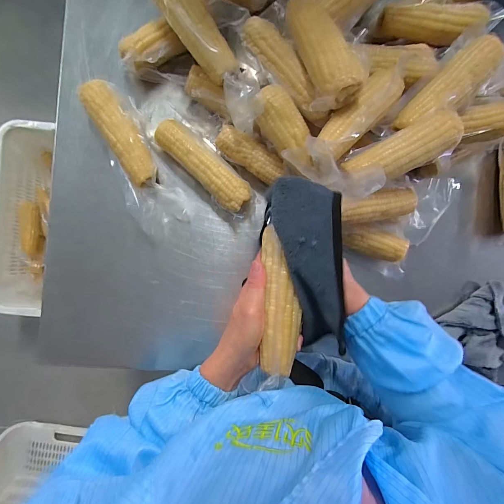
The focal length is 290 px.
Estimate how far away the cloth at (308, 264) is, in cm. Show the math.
Opposite edges: (299, 176), (305, 347)
Real size ~ 18.4 cm
Size in the image = sqrt((305 - 299)**2 + (347 - 176)**2) = 171 px
Depth = focal length * real size / size in the image = 290 * 18.4 / 171 = 31.2 cm
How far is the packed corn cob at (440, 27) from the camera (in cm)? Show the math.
Opposite edges: (378, 23), (486, 25)
Real size ~ 16.9 cm
Size in the image = sqrt((486 - 378)**2 + (25 - 23)**2) = 108 px
Depth = focal length * real size / size in the image = 290 * 16.9 / 108 = 45.4 cm
